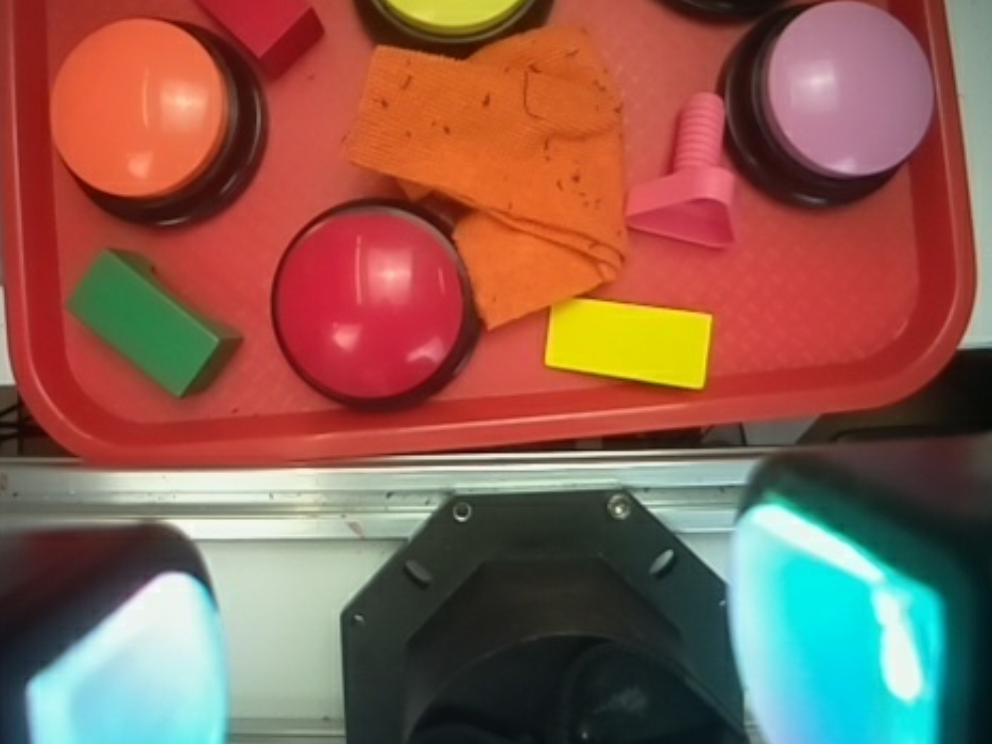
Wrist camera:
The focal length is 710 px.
Q: Looking at the picture, what's the actual width of the dark green block, in mm? Roughly is fine. Just the number.
A: 31
Q: Report the longest visible dimension of the dark green block. [mm] Roughly is fine. Just the number.
A: 62
Q: How far away from the viewer does the dark green block sit, in mm? Roughly is fine. Just the number.
A: 264
